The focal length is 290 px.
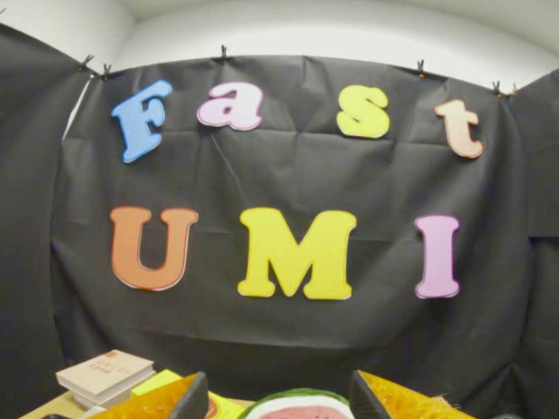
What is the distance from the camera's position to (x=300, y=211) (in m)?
0.840

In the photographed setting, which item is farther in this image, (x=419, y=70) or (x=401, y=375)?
(x=419, y=70)

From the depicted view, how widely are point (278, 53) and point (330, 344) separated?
1201mm

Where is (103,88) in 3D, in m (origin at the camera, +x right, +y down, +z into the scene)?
(-0.794, -0.670, 1.043)

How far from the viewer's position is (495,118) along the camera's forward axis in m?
0.855

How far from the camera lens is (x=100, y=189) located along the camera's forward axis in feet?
3.032

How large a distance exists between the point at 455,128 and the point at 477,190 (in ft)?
0.878

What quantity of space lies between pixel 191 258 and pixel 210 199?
215 mm

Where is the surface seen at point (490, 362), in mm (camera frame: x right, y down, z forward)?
(730, 569, 665)

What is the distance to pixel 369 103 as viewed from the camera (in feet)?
2.986

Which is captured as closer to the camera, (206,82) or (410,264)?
(410,264)

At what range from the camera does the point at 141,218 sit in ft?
2.891

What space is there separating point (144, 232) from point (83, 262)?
282 millimetres

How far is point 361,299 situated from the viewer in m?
0.767

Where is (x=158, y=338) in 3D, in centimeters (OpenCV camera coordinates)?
(-38.9, 45.1, 77.7)

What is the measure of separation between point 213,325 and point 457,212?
33.36 inches

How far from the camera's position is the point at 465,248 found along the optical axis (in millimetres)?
771

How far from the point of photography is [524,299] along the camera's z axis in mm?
694

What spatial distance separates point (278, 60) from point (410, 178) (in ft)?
2.273

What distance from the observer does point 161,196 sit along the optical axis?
895 mm

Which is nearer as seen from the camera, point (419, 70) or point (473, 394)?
point (473, 394)
